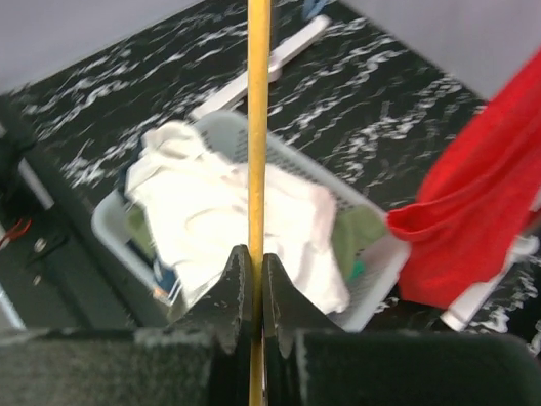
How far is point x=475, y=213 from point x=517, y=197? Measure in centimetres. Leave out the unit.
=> 4.0
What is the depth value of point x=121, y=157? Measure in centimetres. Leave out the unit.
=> 68.1
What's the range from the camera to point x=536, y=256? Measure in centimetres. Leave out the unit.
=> 62.6
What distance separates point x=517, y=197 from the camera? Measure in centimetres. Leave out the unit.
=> 38.2
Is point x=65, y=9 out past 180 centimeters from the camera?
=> no
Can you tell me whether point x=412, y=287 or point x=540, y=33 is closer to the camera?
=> point x=412, y=287
